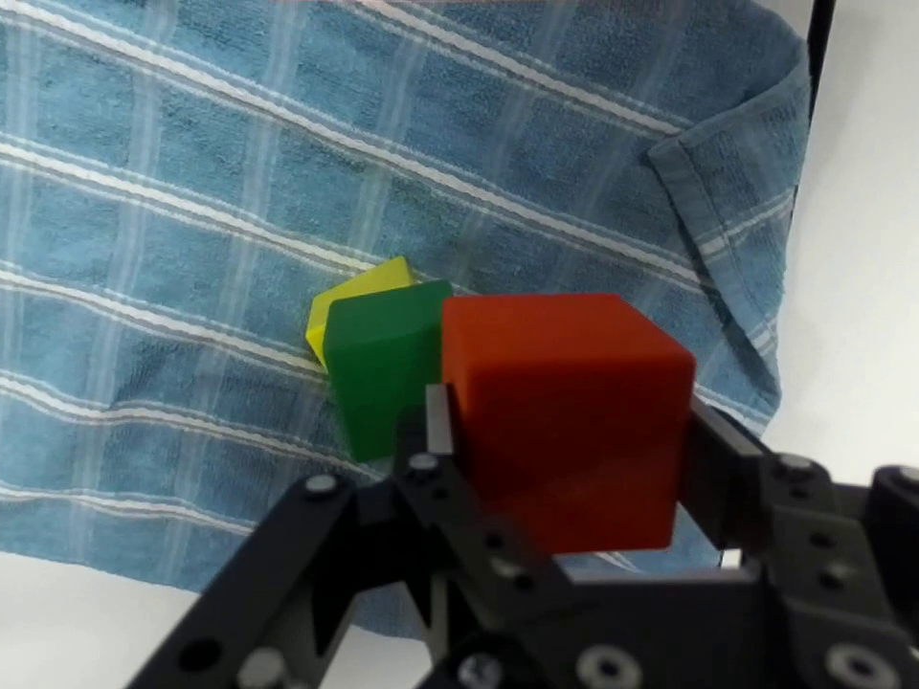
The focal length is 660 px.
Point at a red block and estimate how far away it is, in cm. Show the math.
Location: (571, 374)
Edges: (459, 424), (685, 424)
Span in the image = 685 - 459 = 226 px
True span ≈ 5.0 cm
Depth = focal length · true span / span in the image = 660 · 5.0 / 226 = 14.6 cm
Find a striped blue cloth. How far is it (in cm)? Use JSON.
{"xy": [123, 168], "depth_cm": 28.7}
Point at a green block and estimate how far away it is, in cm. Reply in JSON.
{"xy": [383, 326], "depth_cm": 23.1}
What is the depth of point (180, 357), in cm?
32.2
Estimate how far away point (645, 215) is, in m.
0.310
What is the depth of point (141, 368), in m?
0.322
